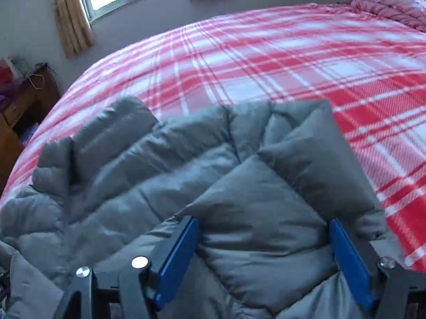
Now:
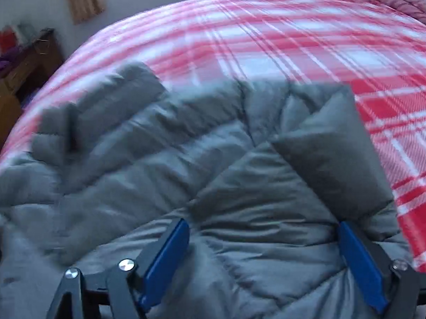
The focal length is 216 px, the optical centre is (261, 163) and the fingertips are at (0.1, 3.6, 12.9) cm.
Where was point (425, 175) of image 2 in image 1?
[413, 174]
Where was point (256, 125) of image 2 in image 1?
[241, 146]
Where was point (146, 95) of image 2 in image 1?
[140, 127]
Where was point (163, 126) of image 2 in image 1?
[157, 153]
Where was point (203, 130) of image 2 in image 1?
[193, 154]
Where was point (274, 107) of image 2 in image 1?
[257, 127]
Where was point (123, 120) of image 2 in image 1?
[120, 151]
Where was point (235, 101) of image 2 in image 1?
[222, 126]
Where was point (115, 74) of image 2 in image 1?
[110, 108]
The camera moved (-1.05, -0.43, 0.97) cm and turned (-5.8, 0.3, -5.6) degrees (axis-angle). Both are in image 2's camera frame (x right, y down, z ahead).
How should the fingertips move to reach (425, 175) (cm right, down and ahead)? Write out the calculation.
In image 1: (413, 174)
Lens distortion: too large to triangulate
Depth ≈ 14.4 cm
Right of the camera ≈ 14.0 cm
Down from the camera ≈ 1.1 cm
Offset = (right, down, depth) - fingertips = (14.0, 1.1, 14.4) - (0.1, 3.6, 12.9) = (13.9, -2.5, 1.5) cm
Between the fingers? no
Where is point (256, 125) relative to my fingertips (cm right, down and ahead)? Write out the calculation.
In image 1: (241, 146)
Lens distortion: small
With the camera's turn undone = (241, 146) rotated by (5.8, -0.3, 5.6) degrees = (242, 122)
Shift in x = 242 - 256 = -14 px
Pixels from centre = 242 - 261 = -19 px
Depth = (focal length × move right - pixels from centre × move ahead) / shift = (216 × (-1.05) - (-19) × 0.97) / (-14) = (-226.8 - (-18.43)) / (-14) = -208.37 / (-14) = 14.9 cm
Right of the camera = (x - centre x) × depth / focal length = (256 - 261) × 14.9 / 216 = -0.3 cm
Down from the camera = (y - centre y) × depth / focal length = (125 - 163) × 14.9 / 216 = -2.6 cm
Offset = (right, down, depth) - fingertips = (-0.3, -2.6, 14.9) - (0.1, 3.6, 12.9) = (-0.4, -6.2, 2.0) cm
Between the fingers? no
